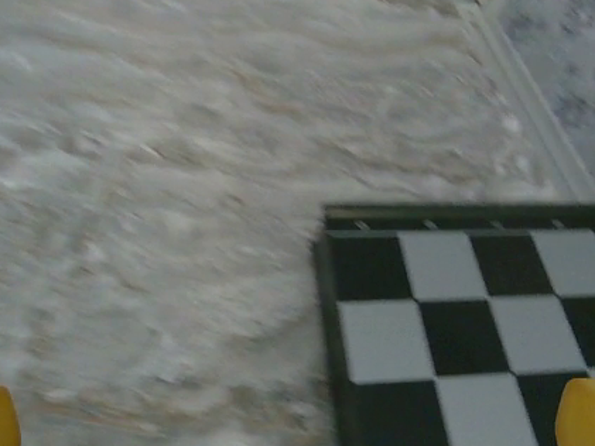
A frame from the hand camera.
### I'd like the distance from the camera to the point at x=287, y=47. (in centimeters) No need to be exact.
44

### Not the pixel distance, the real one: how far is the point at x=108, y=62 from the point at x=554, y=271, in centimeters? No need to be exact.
33

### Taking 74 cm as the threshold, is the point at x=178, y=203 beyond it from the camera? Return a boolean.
false

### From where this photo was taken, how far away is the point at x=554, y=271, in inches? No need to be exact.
12

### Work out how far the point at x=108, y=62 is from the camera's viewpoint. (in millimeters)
398

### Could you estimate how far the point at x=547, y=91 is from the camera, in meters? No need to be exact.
0.53

